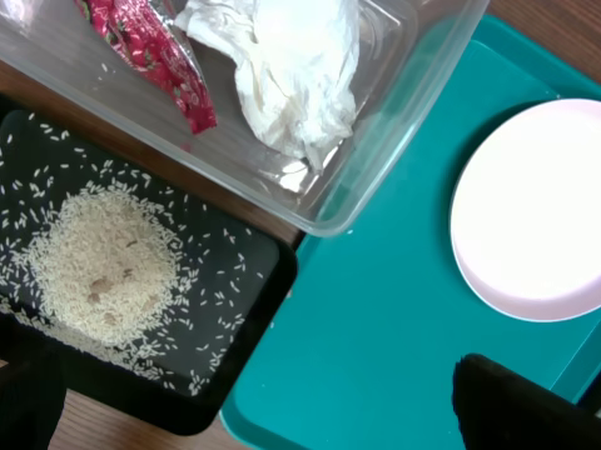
Question: Still short of the red wrapper seen at [133, 23] after the jaws advance 0.5m straight ahead? Reply YES or NO.
Answer: NO

Question: Tell me whether the white napkin seen at [287, 39] is above or below the gripper axis in the wrist view, and how far.
Answer: up 0.065m

Question: on the wrist cam picture how far up or down is the red wrapper seen at [133, 23] from where the fingers aim
Answer: up 0.076m

Question: How far does the white napkin seen at [287, 39] sit to either side of the jaws?
Answer: right 0.018m

Question: Along the viewing direction, how far away is the white napkin seen at [287, 39]?
Answer: 0.280m

Question: Sideways distance, fingertips to the red wrapper seen at [133, 23]?
Answer: left 0.088m

